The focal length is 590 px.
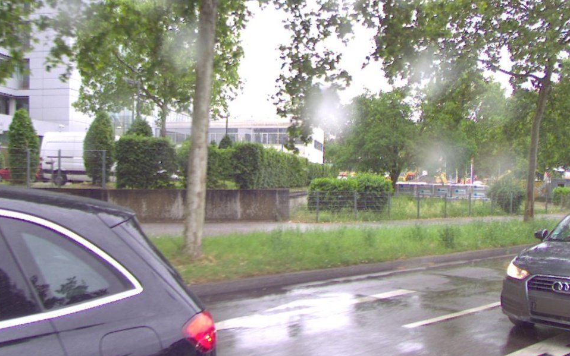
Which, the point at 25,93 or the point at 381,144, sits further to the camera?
the point at 25,93

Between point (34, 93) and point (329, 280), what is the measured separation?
54.8 meters

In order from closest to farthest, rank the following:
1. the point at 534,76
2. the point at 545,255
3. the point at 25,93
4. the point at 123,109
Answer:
1. the point at 545,255
2. the point at 534,76
3. the point at 123,109
4. the point at 25,93

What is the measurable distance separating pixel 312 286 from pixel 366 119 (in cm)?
3489

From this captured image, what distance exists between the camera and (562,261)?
6206 mm

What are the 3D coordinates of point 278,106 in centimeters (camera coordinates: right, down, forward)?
(-17, -169, 1452)

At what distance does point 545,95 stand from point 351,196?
371 inches

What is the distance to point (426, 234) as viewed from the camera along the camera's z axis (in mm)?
15819

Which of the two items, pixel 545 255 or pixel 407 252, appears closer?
pixel 545 255

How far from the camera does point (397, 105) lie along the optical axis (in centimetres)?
4088

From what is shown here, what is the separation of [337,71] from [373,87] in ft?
96.3

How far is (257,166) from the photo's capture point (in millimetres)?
24674

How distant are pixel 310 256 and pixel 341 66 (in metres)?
5.51

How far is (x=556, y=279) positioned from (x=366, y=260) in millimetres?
5563

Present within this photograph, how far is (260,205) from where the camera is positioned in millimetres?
24089

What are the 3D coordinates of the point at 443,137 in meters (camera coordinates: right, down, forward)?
(10.68, -2.63, 41.23)

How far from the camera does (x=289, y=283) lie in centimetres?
965

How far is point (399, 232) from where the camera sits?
16810 millimetres

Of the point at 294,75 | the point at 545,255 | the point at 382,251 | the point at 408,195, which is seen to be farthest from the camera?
the point at 408,195

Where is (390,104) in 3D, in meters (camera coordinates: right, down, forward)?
(7.13, -4.89, 41.50)

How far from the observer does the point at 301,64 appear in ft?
46.3

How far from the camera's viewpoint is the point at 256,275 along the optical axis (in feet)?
30.8

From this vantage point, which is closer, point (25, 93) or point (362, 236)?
point (362, 236)
